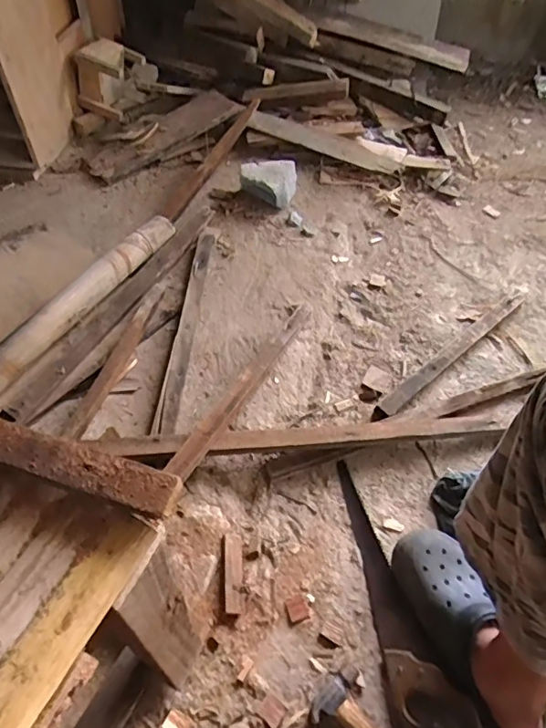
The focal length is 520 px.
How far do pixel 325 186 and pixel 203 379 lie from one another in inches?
25.10

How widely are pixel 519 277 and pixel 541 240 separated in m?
0.160

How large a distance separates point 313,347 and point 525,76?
1.298m

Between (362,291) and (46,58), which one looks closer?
(362,291)

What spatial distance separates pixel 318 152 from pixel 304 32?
0.394 m

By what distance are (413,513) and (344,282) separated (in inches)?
20.23

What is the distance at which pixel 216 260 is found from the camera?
1.124 metres

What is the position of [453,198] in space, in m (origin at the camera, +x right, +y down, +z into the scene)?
(0.464, -0.427, 1.338)

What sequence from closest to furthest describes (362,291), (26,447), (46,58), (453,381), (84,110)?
(26,447)
(453,381)
(362,291)
(46,58)
(84,110)

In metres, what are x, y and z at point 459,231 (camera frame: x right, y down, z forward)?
(0.449, -0.319, 1.249)

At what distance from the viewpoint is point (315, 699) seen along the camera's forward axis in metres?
0.663

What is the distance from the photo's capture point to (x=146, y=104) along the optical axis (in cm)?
148.0

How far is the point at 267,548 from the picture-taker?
0.783 meters

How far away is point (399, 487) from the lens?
0.861 m

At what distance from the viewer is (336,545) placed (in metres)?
0.795

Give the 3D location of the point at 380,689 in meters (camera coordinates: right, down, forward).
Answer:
(0.140, 0.424, 0.677)

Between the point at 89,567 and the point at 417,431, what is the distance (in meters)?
0.635

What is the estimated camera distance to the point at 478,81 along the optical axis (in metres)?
1.577

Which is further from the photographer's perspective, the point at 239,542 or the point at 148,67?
the point at 148,67

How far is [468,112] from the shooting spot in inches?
61.96

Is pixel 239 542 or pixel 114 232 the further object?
pixel 114 232

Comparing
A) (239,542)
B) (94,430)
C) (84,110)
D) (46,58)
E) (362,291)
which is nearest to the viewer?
(239,542)

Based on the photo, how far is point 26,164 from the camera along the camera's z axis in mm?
1331
